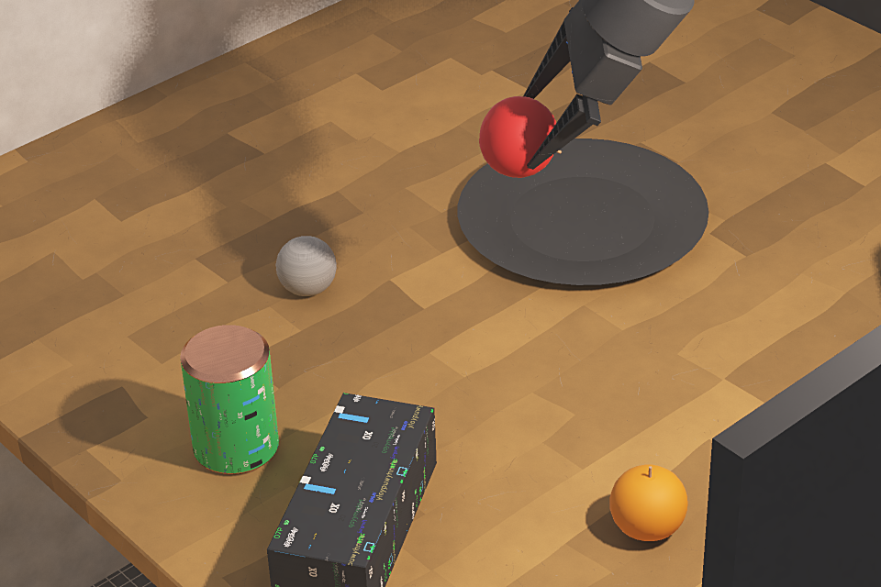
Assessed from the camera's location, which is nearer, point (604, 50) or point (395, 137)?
point (604, 50)

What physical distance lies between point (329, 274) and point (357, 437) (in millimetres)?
270

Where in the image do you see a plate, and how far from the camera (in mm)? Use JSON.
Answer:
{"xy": [586, 215], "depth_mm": 2025}

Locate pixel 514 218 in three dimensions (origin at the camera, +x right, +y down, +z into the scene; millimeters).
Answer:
(73, -73, 2024)

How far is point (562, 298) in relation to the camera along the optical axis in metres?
1.929

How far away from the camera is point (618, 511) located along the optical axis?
165.3cm

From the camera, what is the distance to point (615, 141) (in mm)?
2104

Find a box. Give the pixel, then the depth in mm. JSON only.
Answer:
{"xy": [356, 496], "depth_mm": 1633}

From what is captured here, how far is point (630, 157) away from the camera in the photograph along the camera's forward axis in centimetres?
208.6

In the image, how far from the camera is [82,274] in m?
1.979

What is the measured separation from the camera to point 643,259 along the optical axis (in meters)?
1.955

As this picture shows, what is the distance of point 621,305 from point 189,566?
1.622 ft

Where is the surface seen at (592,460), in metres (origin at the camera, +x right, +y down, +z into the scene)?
(0.129, 0.142, 1.753)

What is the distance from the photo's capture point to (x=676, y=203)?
6.643 feet

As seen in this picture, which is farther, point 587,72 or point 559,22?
point 559,22

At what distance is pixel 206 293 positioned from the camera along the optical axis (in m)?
1.951

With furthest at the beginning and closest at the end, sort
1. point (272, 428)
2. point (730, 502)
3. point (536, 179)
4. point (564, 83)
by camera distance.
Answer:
1. point (564, 83)
2. point (536, 179)
3. point (272, 428)
4. point (730, 502)

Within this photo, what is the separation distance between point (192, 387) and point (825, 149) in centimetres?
75.9

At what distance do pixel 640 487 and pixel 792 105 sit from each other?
67.2 cm
